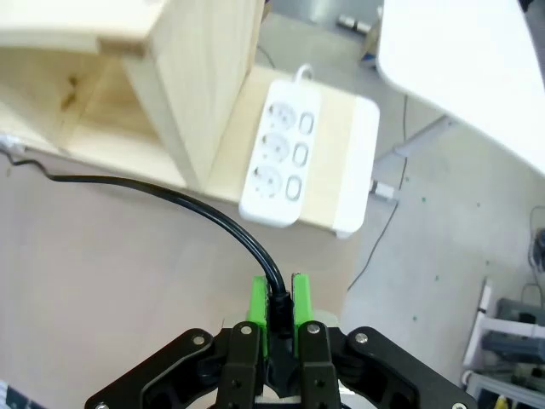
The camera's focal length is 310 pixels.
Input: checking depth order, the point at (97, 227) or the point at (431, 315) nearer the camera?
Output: The point at (97, 227).
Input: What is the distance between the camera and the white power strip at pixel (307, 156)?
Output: ~35.9 cm.
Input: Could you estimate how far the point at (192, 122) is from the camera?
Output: ~20.8 cm.
